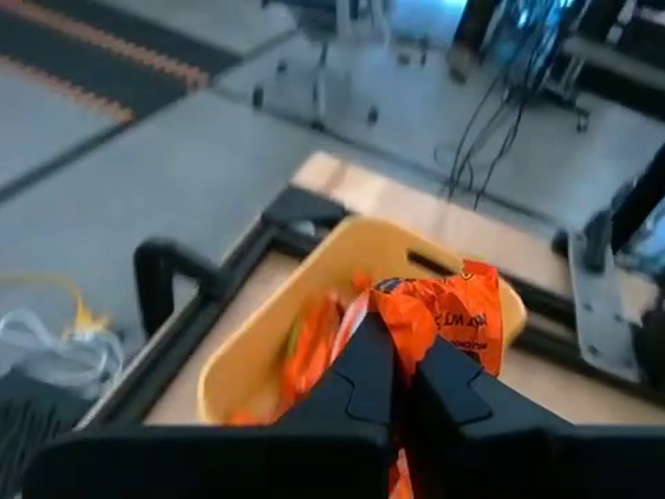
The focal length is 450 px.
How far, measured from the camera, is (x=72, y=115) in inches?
77.25

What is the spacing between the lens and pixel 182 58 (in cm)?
253.0

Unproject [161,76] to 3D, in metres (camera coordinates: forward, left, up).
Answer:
(2.332, 0.866, 0.876)

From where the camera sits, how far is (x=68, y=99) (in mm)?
2050

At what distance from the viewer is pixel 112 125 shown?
1965mm

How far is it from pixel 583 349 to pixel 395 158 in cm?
191.7

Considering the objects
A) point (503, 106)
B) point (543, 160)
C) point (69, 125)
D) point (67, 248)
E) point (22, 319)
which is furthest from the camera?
point (503, 106)

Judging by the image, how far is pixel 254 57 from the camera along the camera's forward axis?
2702 millimetres

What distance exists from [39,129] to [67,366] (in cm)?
115.5

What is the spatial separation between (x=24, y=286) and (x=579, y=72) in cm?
147.6

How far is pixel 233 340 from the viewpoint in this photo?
0.226 meters

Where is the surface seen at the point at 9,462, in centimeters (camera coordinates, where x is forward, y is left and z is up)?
(48.3, 33.8, -22.3)

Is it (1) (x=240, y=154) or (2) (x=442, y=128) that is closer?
(1) (x=240, y=154)

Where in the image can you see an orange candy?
(450, 318)

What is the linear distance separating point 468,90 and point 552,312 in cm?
294.2

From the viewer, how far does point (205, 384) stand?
0.675 ft

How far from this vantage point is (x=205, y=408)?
0.198m

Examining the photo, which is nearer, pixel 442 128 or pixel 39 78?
pixel 39 78
